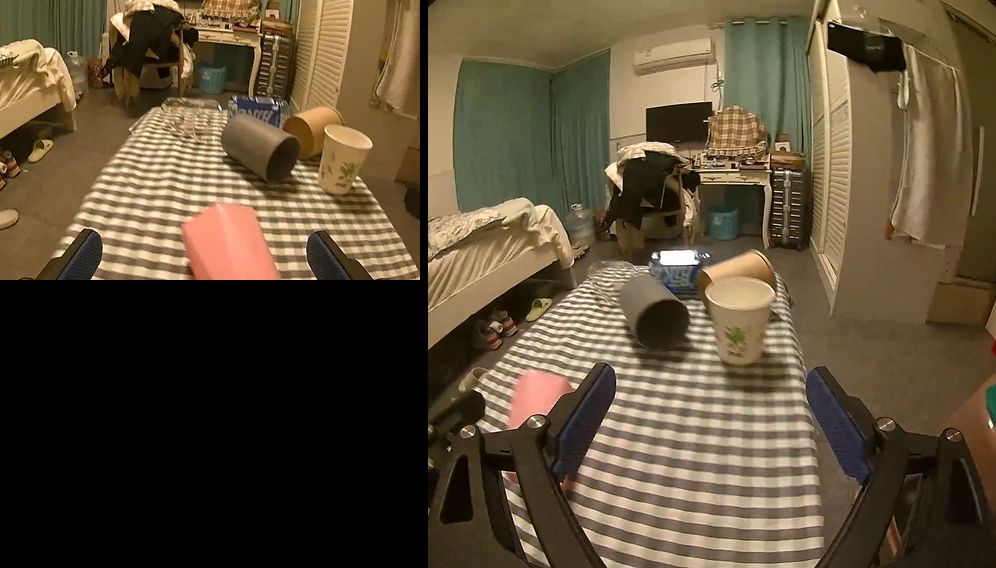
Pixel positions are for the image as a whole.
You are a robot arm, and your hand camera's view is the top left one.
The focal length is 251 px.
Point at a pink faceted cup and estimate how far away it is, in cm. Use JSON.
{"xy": [238, 273], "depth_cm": 15.1}
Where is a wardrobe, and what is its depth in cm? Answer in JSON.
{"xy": [331, 4], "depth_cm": 137.9}
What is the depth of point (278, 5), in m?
2.219
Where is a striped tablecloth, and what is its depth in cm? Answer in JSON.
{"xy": [148, 191], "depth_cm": 29.9}
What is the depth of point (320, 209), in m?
0.290
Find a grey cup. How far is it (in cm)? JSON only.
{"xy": [262, 147], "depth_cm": 30.8}
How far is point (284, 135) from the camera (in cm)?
30.5
